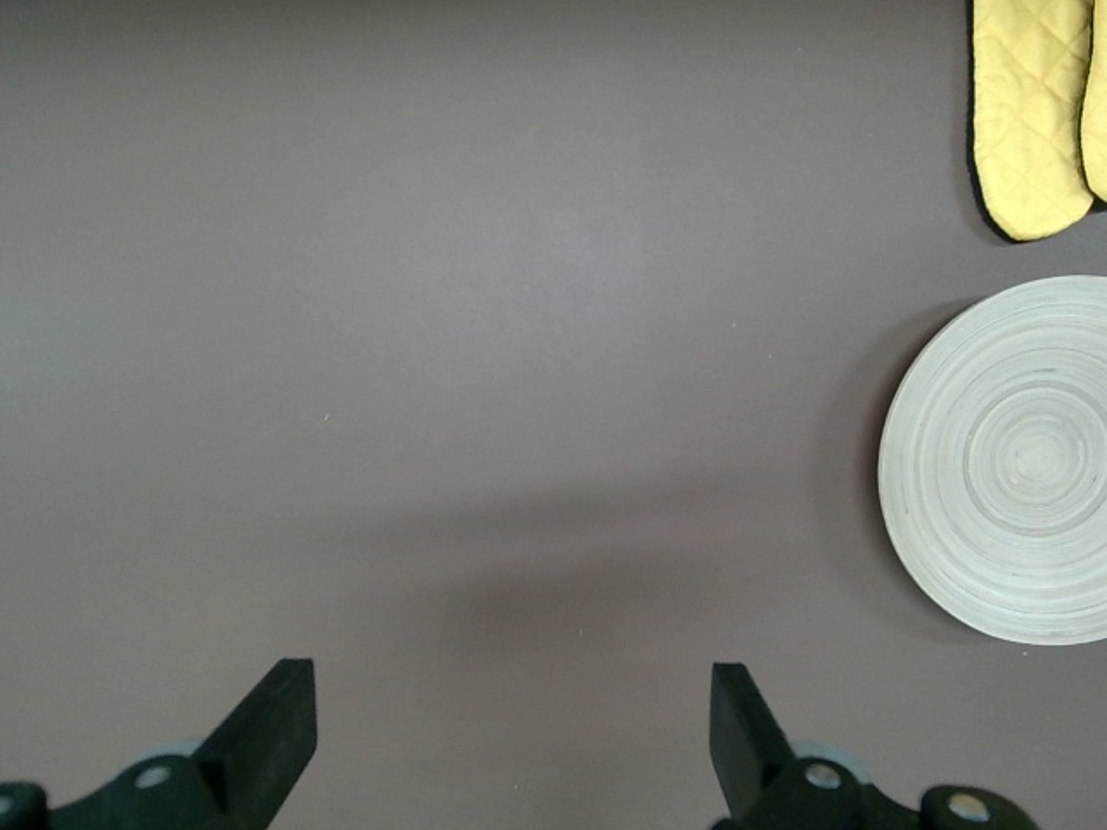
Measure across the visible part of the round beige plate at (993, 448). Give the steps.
Actual size ≈ 27.6 cm
Opposite edges: (992, 298), (992, 635)
Size in the image = 635 − 298 = 337 px
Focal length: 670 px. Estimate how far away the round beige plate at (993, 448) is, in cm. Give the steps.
Depth = focal length × actual size ÷ size in the image = 670 × 27.6 ÷ 337 = 54.9 cm
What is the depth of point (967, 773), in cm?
58.5
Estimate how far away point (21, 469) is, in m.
0.557
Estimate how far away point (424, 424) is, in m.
0.554
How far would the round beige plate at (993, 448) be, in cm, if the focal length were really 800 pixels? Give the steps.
Depth = focal length × actual size ÷ size in the image = 800 × 27.6 ÷ 337 = 65.5 cm
